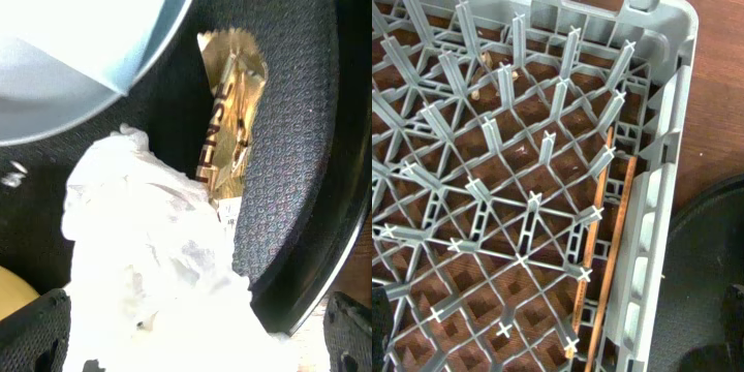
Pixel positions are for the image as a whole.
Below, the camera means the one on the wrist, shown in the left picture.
- What lateral correction lines the TCP up with the round black tray at [354, 207] in inches? Round it.
= 3 to the right
- Give me the range from the camera to the round black tray at [354, 207]. [inches] Round it.
= 6
- What distance is the light-blue cup at [2, 71] from the robot's fingertips in inches? Round it.
= 5
